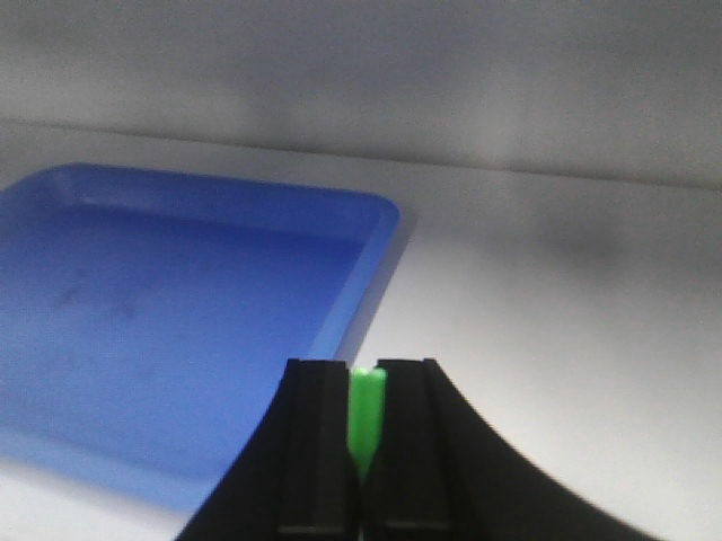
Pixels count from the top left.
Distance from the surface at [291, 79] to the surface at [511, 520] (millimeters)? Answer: That's roughly 534 millimeters.
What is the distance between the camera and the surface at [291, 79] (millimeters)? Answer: Its depth is about 551 millimeters.
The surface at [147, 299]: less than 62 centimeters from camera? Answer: yes
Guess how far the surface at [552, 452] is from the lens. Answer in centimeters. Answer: The surface at [552, 452] sits about 26.4 centimeters away.
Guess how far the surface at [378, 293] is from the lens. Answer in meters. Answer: About 0.371 meters from the camera.
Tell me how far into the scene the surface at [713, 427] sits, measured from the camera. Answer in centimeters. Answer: Looks like 27.0 centimeters.
